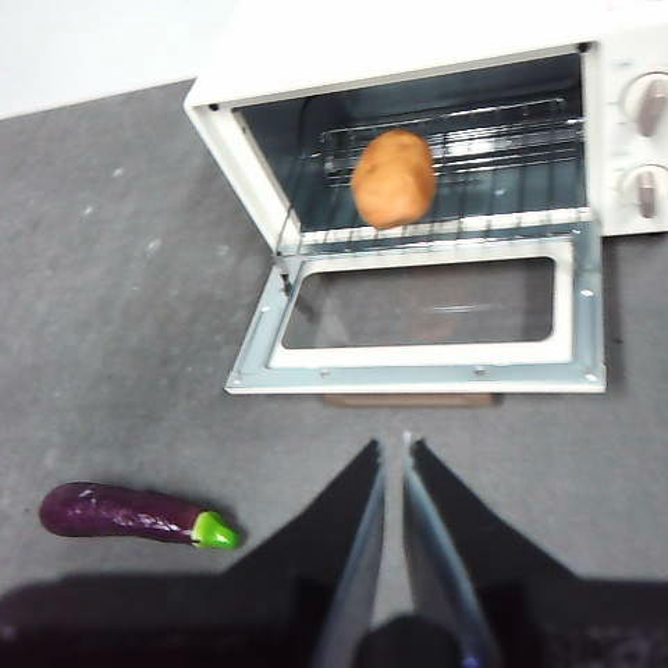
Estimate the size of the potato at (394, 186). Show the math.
Real size ≈ 7.2 cm
Endpoints: (384, 133), (402, 224)
Apparent size = √((402 - 384)² + (224 - 133)²) = 93 px
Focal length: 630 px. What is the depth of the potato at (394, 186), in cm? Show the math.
Depth = focal length · real size / apparent size = 630 · 7.2 / 93 = 48.8 cm
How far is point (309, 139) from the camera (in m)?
0.59
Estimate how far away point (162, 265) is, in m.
0.67
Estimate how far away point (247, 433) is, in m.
0.52
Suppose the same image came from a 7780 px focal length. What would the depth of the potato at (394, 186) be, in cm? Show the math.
Depth = focal length · real size / apparent size = 7780 · 7.2 / 93 = 602.3 cm
